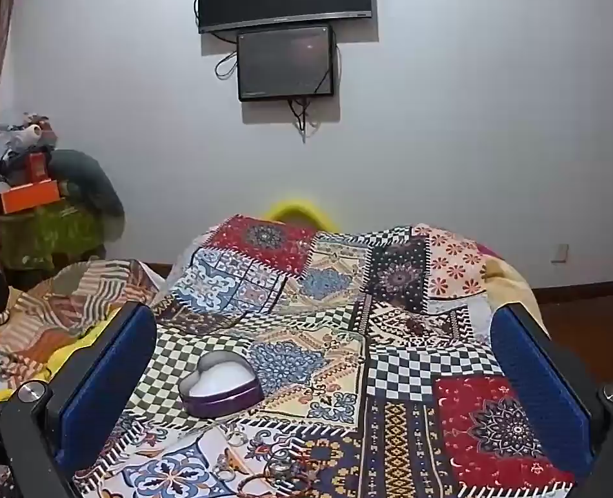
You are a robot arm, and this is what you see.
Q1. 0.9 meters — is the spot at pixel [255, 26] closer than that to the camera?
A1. no

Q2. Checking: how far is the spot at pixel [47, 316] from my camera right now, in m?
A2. approximately 0.99 meters

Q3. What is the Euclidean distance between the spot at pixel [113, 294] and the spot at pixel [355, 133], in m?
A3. approximately 1.10 meters

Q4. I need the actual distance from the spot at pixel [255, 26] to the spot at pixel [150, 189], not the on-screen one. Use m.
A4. approximately 0.91 meters

